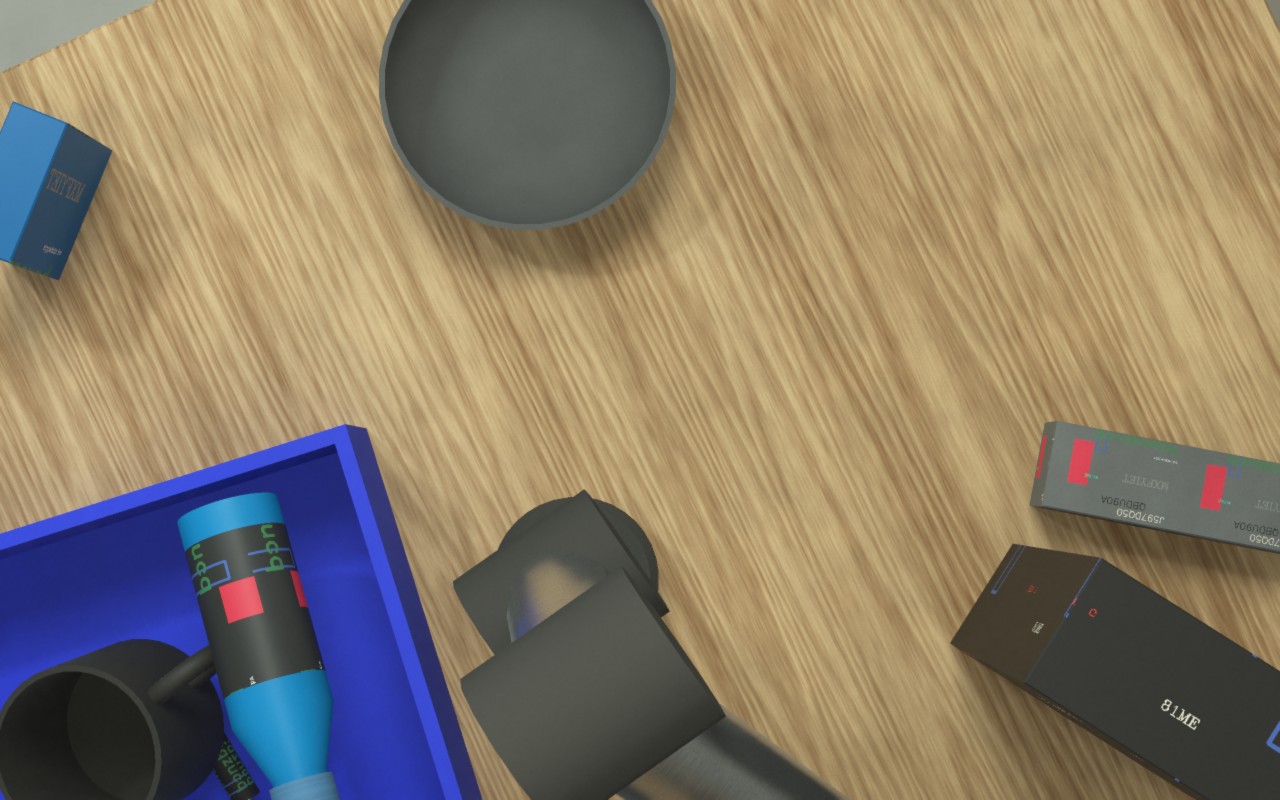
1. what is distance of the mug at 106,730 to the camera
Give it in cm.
The camera is 107.8 centimeters from the mug at 106,730.
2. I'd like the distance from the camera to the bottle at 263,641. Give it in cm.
The bottle at 263,641 sits about 98.1 centimeters away.
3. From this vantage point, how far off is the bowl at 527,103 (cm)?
That's 109.8 centimeters.
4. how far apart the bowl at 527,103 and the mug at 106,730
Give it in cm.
About 38.2 centimeters, straight-line.
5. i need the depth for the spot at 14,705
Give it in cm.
I'd estimate 101.5 centimeters.
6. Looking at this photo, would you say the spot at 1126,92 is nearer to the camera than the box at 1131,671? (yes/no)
no
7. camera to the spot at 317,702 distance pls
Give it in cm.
Approximately 98.4 centimeters.
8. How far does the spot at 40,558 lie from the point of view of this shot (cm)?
About 109.1 centimeters.
